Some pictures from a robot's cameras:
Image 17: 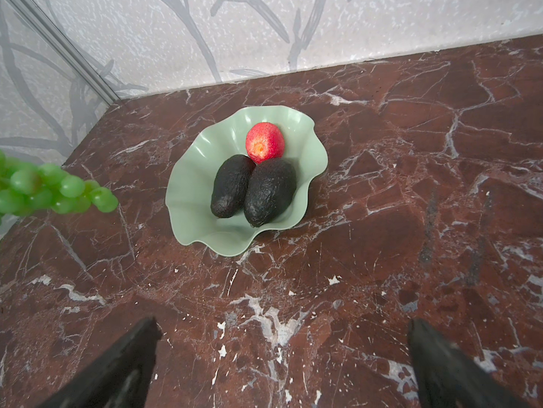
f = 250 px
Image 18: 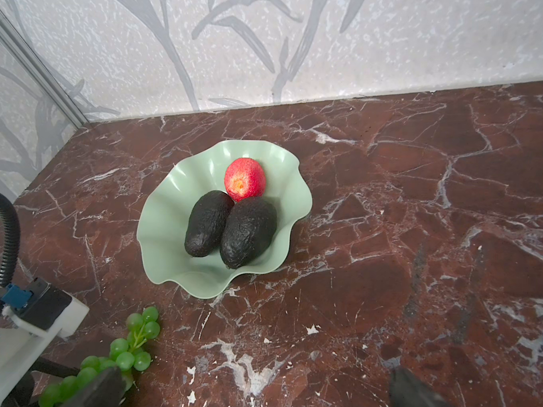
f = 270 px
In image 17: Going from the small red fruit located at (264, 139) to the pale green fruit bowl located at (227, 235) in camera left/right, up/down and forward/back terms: 4.6 cm to the left, 11.9 cm down and 2.5 cm back.
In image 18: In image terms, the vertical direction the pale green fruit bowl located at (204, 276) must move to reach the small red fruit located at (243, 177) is up.
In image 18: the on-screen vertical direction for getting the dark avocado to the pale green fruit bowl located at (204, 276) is down
